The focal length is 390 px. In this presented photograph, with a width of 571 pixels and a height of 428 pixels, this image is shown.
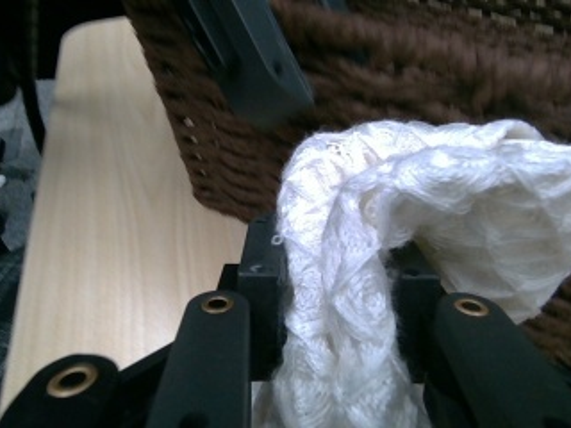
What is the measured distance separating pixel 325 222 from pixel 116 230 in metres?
0.162

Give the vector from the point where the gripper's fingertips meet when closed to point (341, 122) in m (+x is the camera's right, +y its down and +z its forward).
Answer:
(0.009, -0.034, 0.004)

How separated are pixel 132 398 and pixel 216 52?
7.5 cm

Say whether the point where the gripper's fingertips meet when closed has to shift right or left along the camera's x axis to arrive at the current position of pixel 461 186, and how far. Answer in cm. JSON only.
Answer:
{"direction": "right", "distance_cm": 2.3}

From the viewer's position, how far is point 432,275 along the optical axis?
74mm

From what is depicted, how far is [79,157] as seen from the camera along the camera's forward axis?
241 millimetres

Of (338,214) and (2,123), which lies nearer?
(338,214)

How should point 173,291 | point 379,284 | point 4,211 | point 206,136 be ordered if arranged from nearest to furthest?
point 379,284, point 206,136, point 173,291, point 4,211

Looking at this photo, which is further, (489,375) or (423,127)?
(423,127)

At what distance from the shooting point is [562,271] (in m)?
0.077

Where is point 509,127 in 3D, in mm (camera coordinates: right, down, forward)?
(47, -18, 80)

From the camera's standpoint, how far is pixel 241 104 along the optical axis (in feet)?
0.332

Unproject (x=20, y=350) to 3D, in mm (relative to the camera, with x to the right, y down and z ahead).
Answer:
(-119, 61, 172)

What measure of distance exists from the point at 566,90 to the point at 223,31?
7.6cm

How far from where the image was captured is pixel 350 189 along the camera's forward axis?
7.6 centimetres

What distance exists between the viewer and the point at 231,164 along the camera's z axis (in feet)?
0.560

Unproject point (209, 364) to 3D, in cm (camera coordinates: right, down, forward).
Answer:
(-1.1, 2.2, 5.5)

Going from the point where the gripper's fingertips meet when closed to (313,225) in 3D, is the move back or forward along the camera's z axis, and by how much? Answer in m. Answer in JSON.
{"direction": "back", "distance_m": 0.030}

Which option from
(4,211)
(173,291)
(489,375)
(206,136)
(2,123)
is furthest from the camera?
(2,123)

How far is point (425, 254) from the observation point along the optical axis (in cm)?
8.8

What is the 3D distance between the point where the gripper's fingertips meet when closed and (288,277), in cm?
3.3

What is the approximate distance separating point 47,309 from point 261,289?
0.157 metres

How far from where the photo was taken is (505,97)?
3.42 inches

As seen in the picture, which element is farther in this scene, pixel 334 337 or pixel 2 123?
pixel 2 123

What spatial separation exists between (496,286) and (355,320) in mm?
36

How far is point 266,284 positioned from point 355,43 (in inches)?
2.52

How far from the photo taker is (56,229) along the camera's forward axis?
0.210 metres
